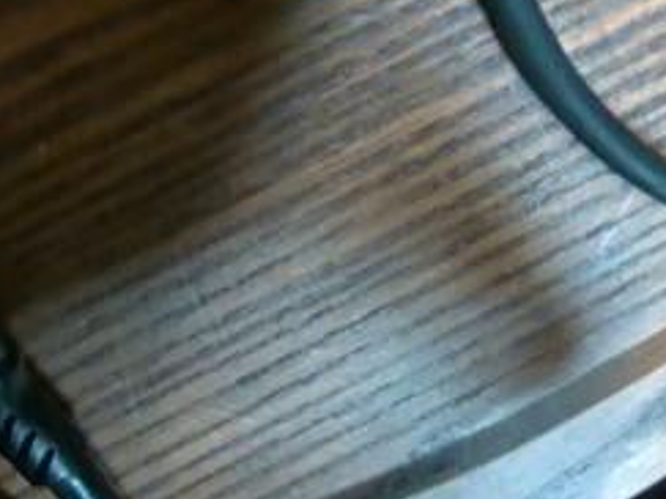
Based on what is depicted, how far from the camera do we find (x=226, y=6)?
0.07 m

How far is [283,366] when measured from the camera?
91 mm

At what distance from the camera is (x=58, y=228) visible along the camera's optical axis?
0.08 meters

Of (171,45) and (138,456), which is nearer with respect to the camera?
(171,45)

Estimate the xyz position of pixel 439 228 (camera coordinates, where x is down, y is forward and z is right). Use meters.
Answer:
(-0.002, 0.087, 0.010)

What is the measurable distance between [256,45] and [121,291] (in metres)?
0.03

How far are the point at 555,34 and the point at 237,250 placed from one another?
0.114 ft

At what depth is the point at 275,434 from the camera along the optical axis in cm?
9.6

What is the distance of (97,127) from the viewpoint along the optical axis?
2.90 inches

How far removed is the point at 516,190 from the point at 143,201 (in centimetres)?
3.5

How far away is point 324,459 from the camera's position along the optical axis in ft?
0.33

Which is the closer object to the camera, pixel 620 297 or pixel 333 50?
pixel 333 50

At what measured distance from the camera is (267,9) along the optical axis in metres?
0.07

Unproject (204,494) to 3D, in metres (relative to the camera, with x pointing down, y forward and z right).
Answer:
(0.027, 0.098, -0.014)

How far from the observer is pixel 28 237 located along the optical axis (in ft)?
0.25

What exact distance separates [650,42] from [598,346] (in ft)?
0.12

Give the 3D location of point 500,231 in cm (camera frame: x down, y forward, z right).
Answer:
(-0.2, 8.8, 1.7)

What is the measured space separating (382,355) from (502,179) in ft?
0.07

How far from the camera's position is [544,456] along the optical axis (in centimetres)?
10.8

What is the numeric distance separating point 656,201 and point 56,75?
0.06 meters
